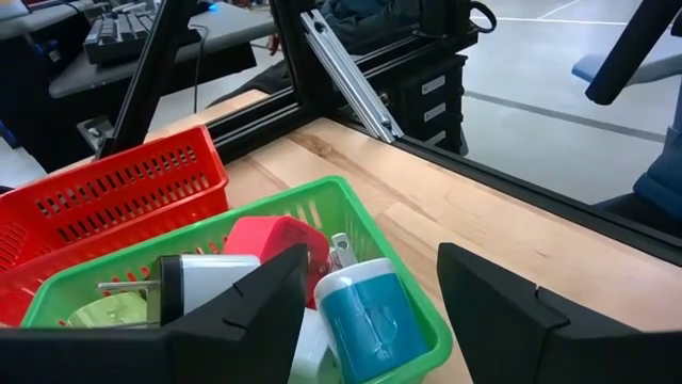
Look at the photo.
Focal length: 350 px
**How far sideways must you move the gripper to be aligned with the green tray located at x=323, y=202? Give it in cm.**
left: 2.1 centimetres

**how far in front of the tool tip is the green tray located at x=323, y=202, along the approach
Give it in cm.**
7.1 centimetres

